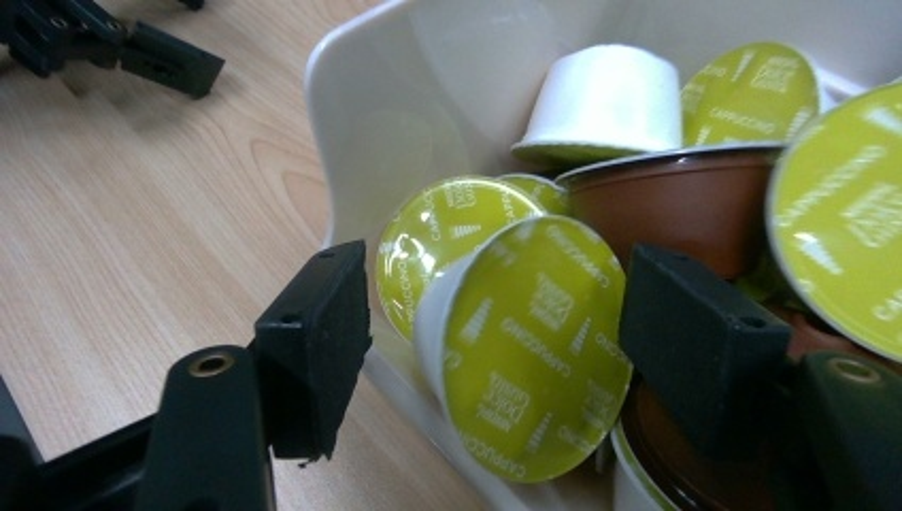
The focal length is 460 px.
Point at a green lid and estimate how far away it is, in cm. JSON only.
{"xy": [532, 352], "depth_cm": 8.5}
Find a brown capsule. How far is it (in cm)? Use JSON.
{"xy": [681, 203], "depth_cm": 8.9}
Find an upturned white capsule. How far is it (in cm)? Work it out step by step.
Pixel: (607, 96)
Edge pixels: (533, 115), (679, 89)
Span in pixels = sqrt((679 - 533)^2 + (115 - 89)^2) = 148 px
Actual span ≈ 4.1 cm
Depth = focal length * actual span / span in pixels = 460 * 4.1 / 148 = 12.7 cm
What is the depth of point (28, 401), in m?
0.158
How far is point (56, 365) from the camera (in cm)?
16.5
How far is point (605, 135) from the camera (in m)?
0.120
